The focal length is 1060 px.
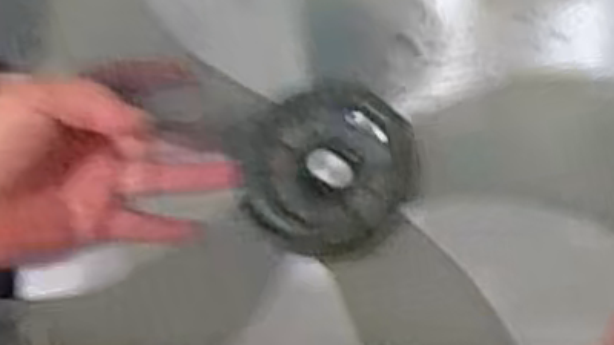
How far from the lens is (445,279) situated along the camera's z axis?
1.700 feet

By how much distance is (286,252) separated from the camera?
0.534 meters

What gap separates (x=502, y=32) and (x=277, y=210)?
0.372 metres

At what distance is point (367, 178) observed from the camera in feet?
1.758

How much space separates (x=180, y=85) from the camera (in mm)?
557

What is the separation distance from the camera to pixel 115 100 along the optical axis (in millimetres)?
528

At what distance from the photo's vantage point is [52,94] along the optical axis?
50.3 centimetres

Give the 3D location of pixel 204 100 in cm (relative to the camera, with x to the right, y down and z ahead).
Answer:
(-5.1, -3.7, 55.8)

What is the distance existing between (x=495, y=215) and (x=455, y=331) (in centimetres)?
7.7

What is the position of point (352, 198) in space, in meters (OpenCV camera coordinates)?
(0.023, 0.013, 0.535)

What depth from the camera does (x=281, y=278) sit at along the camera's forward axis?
0.529m

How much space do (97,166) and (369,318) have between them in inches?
6.04

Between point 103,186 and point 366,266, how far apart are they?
5.39 inches

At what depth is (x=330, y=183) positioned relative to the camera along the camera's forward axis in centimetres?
53.9

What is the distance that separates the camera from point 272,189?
0.541 meters

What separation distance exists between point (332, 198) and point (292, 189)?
21 millimetres

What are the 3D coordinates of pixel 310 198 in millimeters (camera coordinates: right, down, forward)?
(2, 13, 539)
